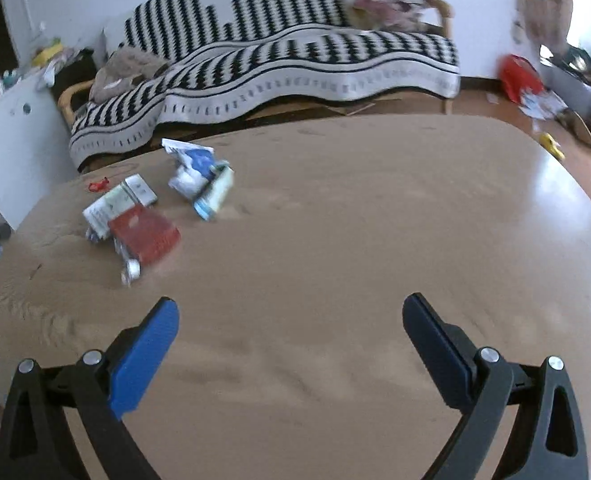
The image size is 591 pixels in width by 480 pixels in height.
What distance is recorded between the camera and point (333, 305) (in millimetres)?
219

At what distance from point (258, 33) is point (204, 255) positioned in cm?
124.9

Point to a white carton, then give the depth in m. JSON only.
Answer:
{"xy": [122, 203], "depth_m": 0.322}

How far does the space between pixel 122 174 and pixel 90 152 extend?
739 mm

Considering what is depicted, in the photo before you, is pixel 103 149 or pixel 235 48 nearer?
pixel 103 149

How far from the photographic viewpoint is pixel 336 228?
272 millimetres

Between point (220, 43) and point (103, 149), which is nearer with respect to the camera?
point (103, 149)

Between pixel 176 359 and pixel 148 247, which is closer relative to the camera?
pixel 176 359

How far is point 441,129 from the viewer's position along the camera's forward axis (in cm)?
36.3

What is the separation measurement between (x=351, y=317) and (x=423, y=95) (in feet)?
3.124

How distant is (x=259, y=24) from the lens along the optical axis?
1.008 m

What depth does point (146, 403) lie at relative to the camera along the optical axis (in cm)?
18.0

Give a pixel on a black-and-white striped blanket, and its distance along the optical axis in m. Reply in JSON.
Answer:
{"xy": [290, 51], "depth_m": 0.755}

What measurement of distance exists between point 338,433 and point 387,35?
1.072m

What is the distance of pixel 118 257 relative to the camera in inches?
11.82

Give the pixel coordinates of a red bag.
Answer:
[518, 75]

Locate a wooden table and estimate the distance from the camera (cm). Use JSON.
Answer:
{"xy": [357, 243], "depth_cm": 25.6}

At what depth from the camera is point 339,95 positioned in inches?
32.20

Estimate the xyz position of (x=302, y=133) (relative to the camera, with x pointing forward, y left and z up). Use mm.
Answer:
(407, -11, 165)

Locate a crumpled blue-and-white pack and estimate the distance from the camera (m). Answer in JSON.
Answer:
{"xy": [200, 174], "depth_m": 0.336}

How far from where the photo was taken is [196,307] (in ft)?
0.782

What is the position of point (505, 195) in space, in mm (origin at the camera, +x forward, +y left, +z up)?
(256, -253, 48)

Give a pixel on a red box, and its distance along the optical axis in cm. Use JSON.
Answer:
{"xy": [147, 236], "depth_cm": 27.6}
